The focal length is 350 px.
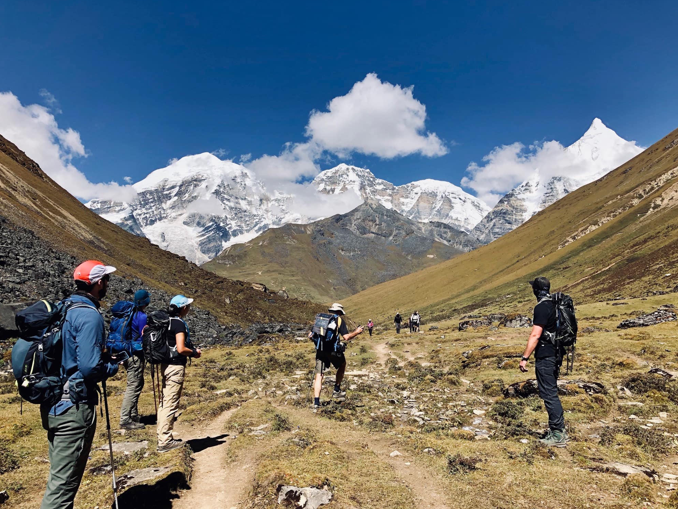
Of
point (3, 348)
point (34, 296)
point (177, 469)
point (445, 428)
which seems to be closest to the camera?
point (177, 469)

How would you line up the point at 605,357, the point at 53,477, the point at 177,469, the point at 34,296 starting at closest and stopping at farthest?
the point at 53,477, the point at 177,469, the point at 605,357, the point at 34,296

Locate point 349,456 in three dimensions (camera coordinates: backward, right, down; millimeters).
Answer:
(-8757, 263, 5015)

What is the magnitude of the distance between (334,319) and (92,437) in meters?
7.97

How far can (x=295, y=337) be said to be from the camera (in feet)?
147

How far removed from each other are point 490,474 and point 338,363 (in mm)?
6426

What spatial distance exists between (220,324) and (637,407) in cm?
5030

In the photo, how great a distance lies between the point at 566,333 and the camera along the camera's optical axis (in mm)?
9274

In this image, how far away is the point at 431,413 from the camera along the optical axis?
12.5m

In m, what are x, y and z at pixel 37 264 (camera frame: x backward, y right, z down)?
(-40.45, -34.61, 1.25)

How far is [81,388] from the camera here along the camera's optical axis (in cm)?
520

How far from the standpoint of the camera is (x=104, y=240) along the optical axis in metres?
77.0

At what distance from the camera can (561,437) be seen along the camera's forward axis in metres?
8.89

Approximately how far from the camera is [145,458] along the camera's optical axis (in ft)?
28.5

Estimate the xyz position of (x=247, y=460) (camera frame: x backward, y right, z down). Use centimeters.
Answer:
(-895, -231, 525)

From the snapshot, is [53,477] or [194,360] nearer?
[53,477]

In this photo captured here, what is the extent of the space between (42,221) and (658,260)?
4352 inches

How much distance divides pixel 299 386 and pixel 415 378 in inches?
243

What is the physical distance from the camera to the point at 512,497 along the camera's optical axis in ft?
21.5

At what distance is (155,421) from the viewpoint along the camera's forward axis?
12426 millimetres

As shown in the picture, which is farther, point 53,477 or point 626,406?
point 626,406

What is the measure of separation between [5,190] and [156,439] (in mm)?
82450

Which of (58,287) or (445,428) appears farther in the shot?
(58,287)
